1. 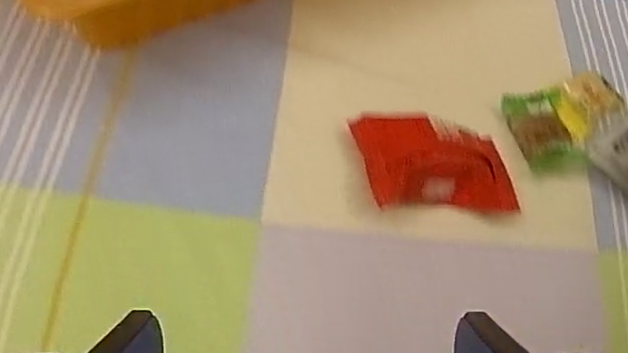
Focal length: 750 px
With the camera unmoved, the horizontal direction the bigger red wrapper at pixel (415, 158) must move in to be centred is left.
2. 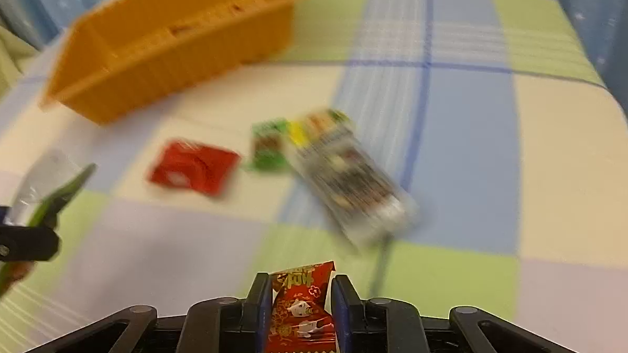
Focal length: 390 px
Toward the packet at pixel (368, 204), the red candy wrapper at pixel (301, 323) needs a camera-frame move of 4 centimetres to the right, 4 centimetres up and 8 centimetres forward.
